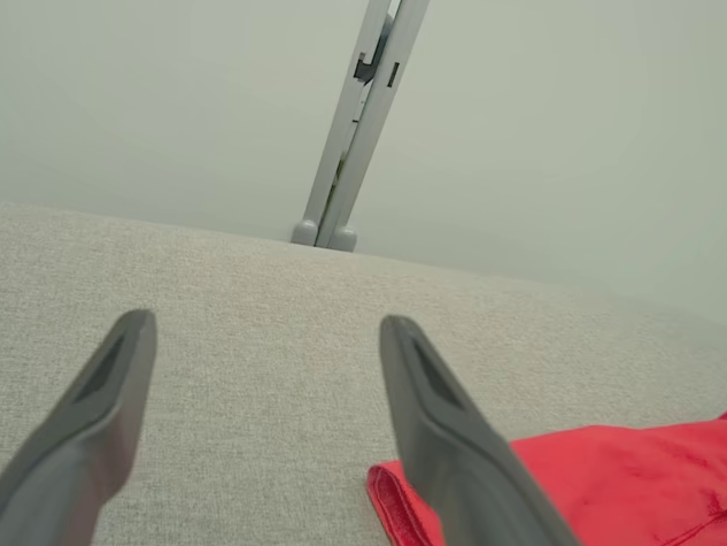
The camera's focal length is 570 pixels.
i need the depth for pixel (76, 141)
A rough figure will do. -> 735 mm
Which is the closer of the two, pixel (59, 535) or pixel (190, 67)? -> Pixel (59, 535)
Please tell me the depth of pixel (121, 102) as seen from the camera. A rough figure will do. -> 731 mm
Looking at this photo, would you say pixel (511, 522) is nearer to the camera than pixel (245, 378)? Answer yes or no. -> Yes
